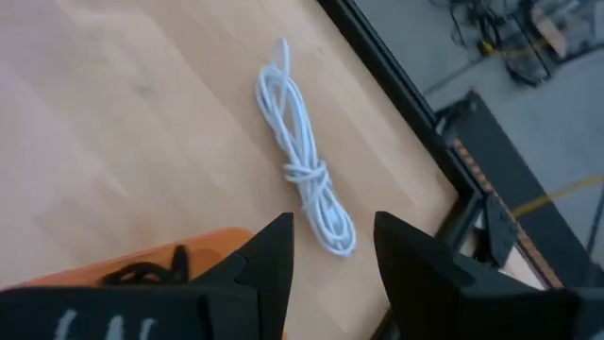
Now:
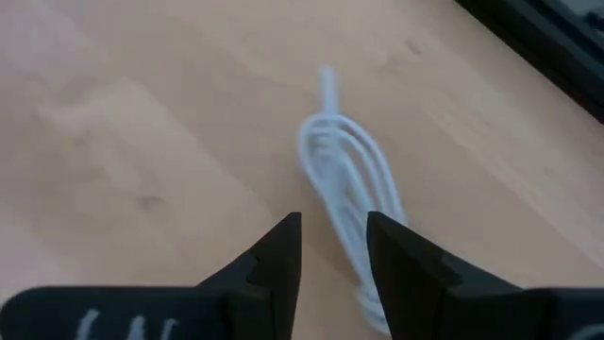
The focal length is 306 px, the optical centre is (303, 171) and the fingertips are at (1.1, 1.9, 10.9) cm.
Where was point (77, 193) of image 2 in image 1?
[83, 70]
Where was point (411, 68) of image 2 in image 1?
[319, 61]
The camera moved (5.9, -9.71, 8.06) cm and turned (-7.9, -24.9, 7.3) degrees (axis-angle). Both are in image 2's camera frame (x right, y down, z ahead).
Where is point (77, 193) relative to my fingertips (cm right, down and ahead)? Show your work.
Same point in image 1: (83, 70)
Lens distortion: small
Without the rotation = (83, 70) rotated by (7.9, 24.9, -7.3) degrees = (228, 62)
Parallax in x = 228 - 77 = 151 px
Pixels from centre = 228 - 303 = -75 px
Depth = (focal length * move right - pixels from centre * move ahead) / parallax = (306 * 5.9 - (-75) * 8.06) / 151 = (1805.4 - (-604.5)) / 151 = 2409.9 / 151 = 16.0 cm
Right of the camera = (x - centre x) * depth / focal length = (77 - 303) * 16.0 / 306 = -11.8 cm
Down from the camera = (y - centre y) * depth / focal length = (193 - 171) * 16.0 / 306 = 1.2 cm
Offset = (right, down, depth) - fingertips = (-11.8, 1.2, 16.0) - (1.1, 1.9, 10.9) = (-12.9, -0.7, 5.1) cm
If I closed now, would that point be between the fingertips? no
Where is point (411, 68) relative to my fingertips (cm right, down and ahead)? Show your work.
Same point in image 1: (319, 61)
Lens distortion: small
Without the rotation = (319, 61) rotated by (7.9, 24.9, -7.3) degrees = (450, -18)
Parallax in y = -18 - 68 = -86 px
Pixels from centre = -18 - 171 = -189 px
Depth = (focal length * move down - pixels from centre * move ahead) / parallax = (306 * (-9.71) - (-189) * 8.06) / (-86) = (-2971.26 - (-1523.34)) / (-86) = -1447.92 / (-86) = 16.8 cm
Right of the camera = (x - centre x) * depth / focal length = (411 - 303) * 16.8 / 306 = 5.9 cm
Down from the camera = (y - centre y) * depth / focal length = (68 - 171) * 16.8 / 306 = -5.7 cm
Offset = (right, down, depth) - fingertips = (5.9, -5.7, 16.8) - (1.1, 1.9, 10.9) = (4.8, -7.6, 5.9) cm
If I closed now, would that point be between the fingertips? no
